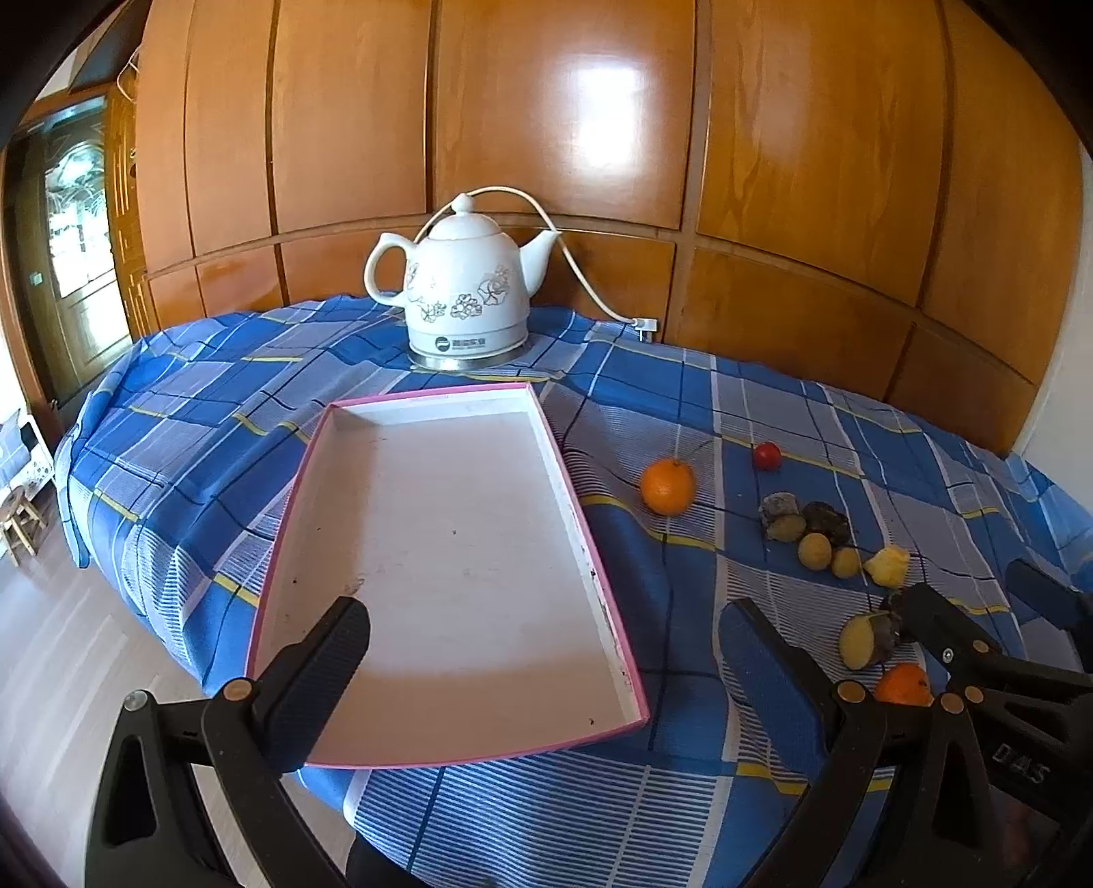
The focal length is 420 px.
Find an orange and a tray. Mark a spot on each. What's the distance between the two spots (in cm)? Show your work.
Orange: pixel (669, 479), depth ≈ 27.8 cm
Tray: pixel (434, 507), depth ≈ 28.3 cm
Offset across the image ≈ 16.2 cm
Depth offset = 28.3 - 27.8 = 0.5 cm
Distance = √(offset across the image² + depth offset²) = √(16.2² + 0.5²) = 16.2 cm
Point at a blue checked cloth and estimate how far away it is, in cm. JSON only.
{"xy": [700, 802], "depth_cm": 14.2}
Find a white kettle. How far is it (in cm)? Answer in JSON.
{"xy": [468, 285], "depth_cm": 39.7}
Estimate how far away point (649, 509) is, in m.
0.294
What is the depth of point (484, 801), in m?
0.150
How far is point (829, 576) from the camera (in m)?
0.251
